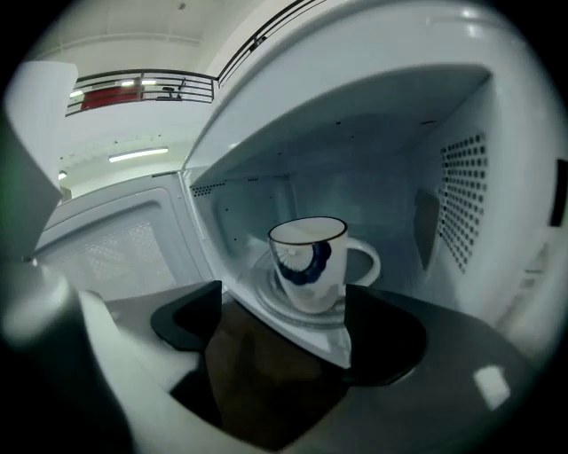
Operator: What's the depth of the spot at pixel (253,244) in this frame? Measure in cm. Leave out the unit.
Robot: 27.3
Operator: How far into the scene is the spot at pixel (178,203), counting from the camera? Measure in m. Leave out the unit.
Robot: 0.161
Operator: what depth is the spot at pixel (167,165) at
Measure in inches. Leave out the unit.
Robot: 91.7
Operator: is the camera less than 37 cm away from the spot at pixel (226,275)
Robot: yes
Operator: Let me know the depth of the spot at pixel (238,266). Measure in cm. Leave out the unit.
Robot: 23.7
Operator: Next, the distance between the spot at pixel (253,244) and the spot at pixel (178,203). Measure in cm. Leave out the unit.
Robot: 15.8
